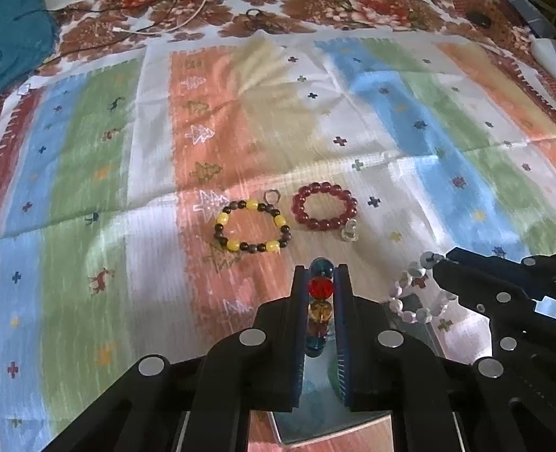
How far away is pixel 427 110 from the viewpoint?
49.2cm

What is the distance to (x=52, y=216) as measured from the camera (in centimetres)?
34.9

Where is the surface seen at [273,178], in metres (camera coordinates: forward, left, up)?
(0.392, 0.006, 0.058)

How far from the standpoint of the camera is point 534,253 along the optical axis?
34.5 centimetres

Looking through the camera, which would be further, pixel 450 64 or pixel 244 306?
pixel 450 64

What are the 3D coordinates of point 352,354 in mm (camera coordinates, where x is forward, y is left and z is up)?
(76, -18, -32)

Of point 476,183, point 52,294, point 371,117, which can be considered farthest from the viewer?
point 371,117

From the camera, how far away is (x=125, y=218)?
342 millimetres

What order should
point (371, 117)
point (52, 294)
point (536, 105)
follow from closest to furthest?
1. point (52, 294)
2. point (371, 117)
3. point (536, 105)

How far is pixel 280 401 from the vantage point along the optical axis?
6.9cm

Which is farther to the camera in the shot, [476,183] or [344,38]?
[344,38]

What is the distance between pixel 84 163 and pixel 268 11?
58.2 centimetres

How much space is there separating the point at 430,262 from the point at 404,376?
11.5cm

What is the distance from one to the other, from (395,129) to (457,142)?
0.111m

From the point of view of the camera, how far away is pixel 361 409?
0.219ft

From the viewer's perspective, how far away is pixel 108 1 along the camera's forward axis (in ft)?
2.200

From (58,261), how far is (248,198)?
246 millimetres

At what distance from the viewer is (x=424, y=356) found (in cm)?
6.8

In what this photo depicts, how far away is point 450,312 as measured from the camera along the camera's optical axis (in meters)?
0.292

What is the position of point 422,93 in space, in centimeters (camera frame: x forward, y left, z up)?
(53.5, -27.1, 24.9)

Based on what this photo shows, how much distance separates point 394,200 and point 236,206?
0.632ft

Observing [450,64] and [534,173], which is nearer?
[534,173]

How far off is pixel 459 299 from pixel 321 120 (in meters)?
0.376
